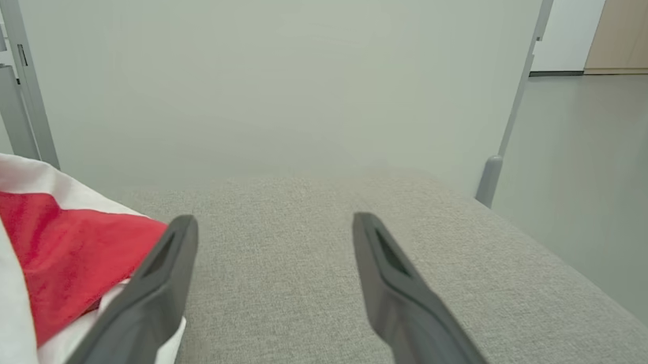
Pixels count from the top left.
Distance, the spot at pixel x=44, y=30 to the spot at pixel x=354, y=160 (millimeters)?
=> Around 626 millimeters.
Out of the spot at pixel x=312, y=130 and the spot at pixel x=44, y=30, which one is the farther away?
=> The spot at pixel x=312, y=130.
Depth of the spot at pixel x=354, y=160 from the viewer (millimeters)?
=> Around 864 millimeters.
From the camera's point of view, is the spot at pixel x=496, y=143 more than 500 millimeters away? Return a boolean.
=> True
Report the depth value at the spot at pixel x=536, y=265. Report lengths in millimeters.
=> Around 378 millimeters.
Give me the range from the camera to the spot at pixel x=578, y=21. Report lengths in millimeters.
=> Around 3370 millimeters.
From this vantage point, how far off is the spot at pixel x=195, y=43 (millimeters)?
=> Around 656 millimeters.
